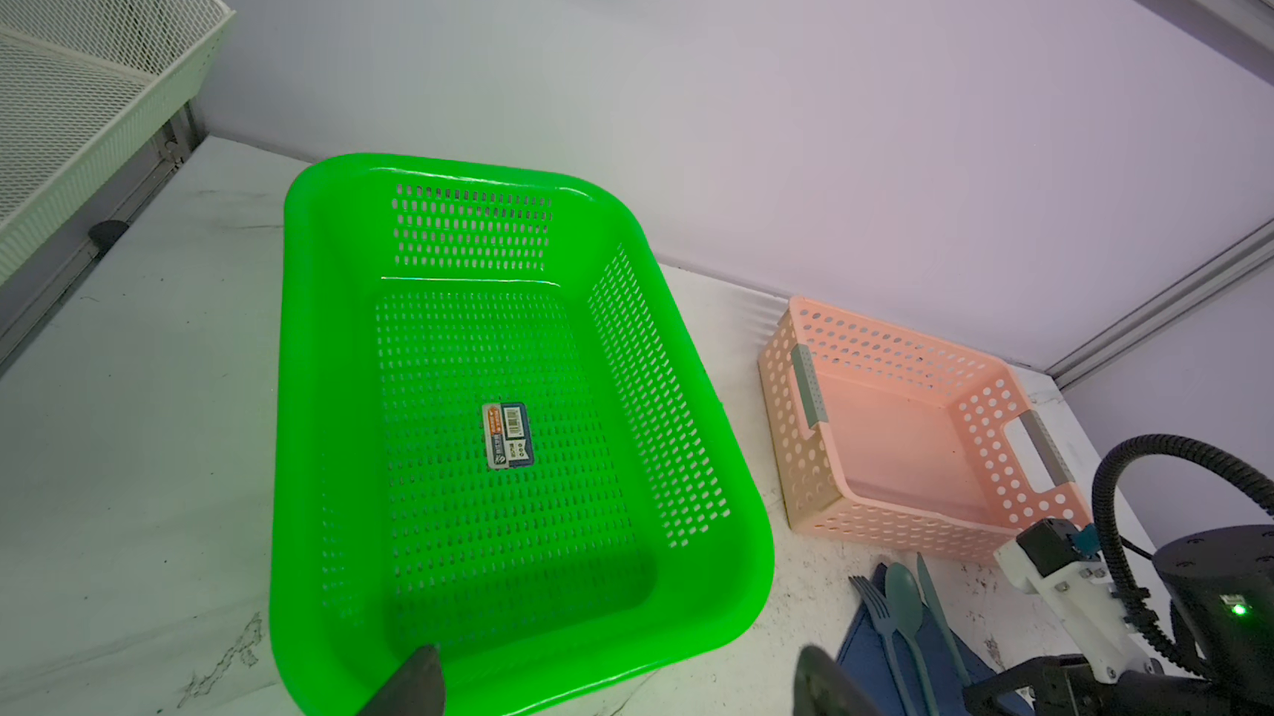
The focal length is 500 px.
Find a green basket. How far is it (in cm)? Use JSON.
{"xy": [475, 284], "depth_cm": 46.4}
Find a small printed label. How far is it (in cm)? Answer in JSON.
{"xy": [505, 418], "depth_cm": 40.1}
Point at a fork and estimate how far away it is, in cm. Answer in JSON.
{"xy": [881, 615], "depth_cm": 40.9}
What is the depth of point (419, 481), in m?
0.355
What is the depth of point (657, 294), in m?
0.403
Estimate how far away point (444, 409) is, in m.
0.390
